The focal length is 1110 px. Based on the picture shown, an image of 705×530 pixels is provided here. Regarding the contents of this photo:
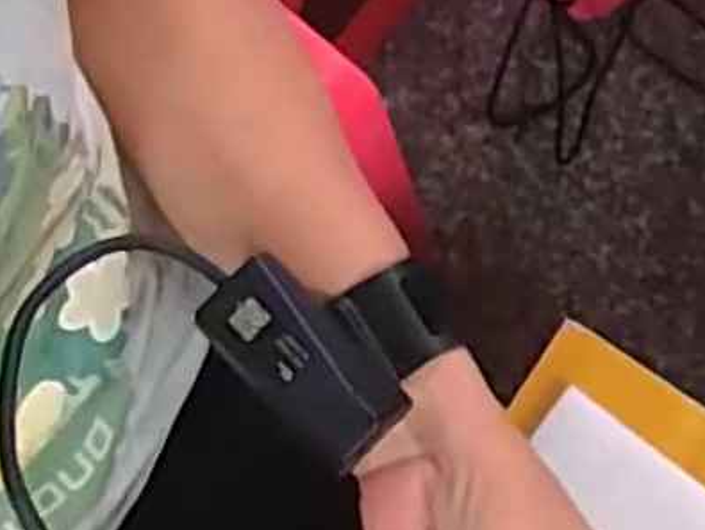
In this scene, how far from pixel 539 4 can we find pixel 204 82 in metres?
0.801

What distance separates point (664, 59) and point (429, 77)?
0.250m

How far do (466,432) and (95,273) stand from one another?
15.2cm

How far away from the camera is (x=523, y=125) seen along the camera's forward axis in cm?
111.6

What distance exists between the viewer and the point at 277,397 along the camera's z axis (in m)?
0.376

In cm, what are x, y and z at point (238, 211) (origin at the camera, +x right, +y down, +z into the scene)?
(-4.2, -2.0, 41.6)

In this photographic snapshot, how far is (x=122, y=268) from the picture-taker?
1.447ft

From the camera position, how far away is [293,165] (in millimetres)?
404

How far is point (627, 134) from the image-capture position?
1.125 m

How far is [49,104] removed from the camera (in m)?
0.324

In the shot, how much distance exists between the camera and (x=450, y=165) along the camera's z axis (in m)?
1.096

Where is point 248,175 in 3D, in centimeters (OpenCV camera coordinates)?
(-3.8, -3.3, 41.1)

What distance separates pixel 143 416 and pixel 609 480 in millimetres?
194

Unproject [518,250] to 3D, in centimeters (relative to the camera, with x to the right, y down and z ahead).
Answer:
(16.1, -1.4, 106.6)

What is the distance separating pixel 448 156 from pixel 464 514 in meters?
0.739

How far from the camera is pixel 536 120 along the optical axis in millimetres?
1118

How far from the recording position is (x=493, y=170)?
3.607 ft
